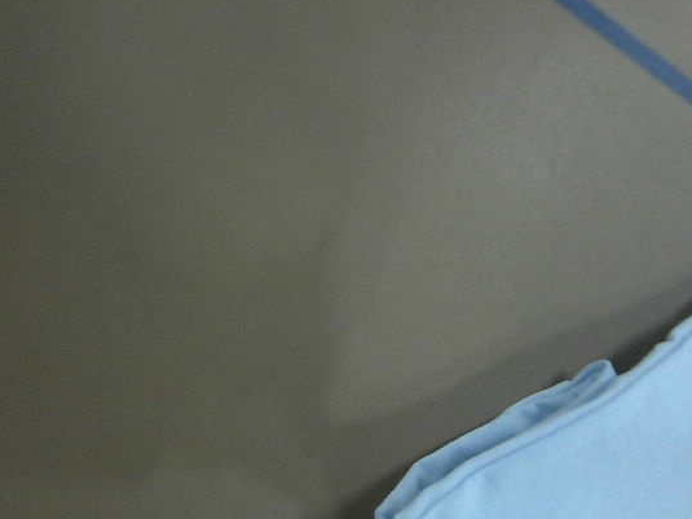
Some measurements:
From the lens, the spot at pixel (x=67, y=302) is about 17.1cm away.
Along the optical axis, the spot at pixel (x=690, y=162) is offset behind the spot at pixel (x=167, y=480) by 7.4cm.
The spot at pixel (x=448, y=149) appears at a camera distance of 21.4cm.
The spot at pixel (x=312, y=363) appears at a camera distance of 19.0cm.
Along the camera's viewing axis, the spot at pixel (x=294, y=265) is 19.2cm out.
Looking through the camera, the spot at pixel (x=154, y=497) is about 17.2cm away.
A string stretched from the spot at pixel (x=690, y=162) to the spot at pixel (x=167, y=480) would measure 23.2cm.
